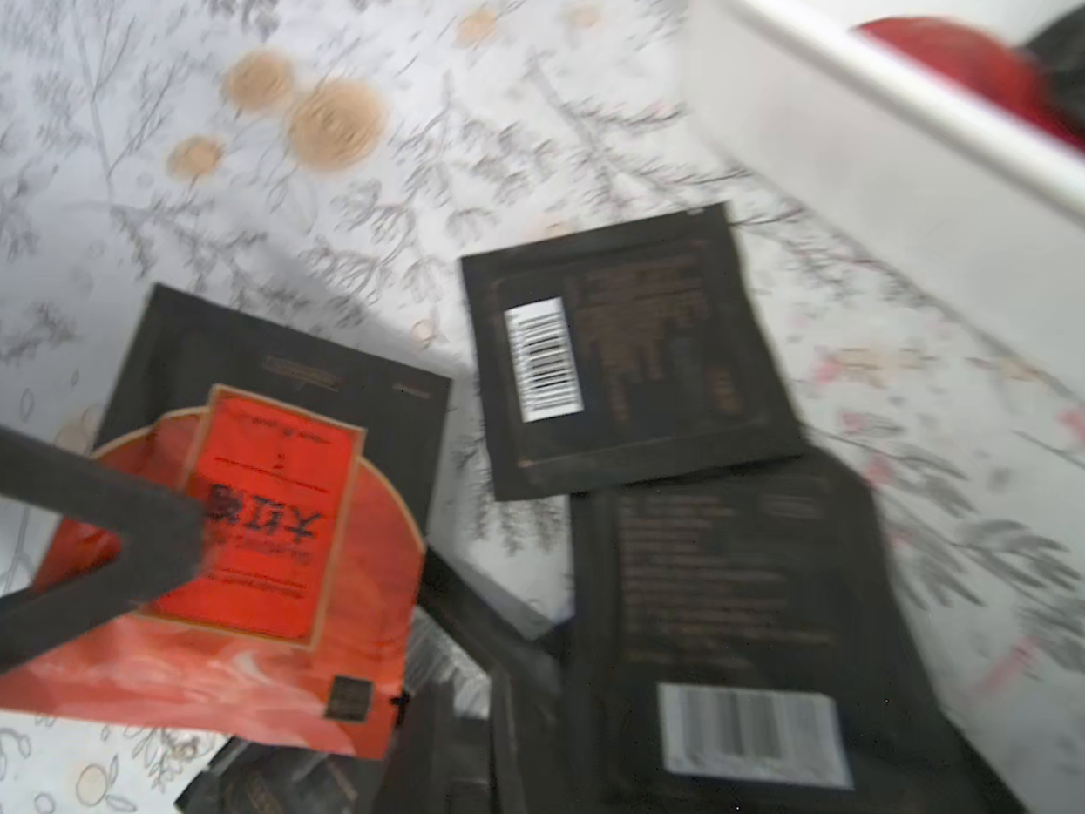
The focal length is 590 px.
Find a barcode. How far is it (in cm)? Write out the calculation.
Location: (737, 735)
Edge pixels: (662, 728), (840, 741)
Size in the image = √((840 − 662)² + (741 − 728)²) = 178 px
True size ≈ 3.6 cm
Distance from the camera = focal length × true size / size in the image = 590 × 3.6 / 178 = 11.9 cm
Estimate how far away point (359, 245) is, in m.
0.206
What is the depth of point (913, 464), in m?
0.162
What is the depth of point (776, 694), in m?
0.128
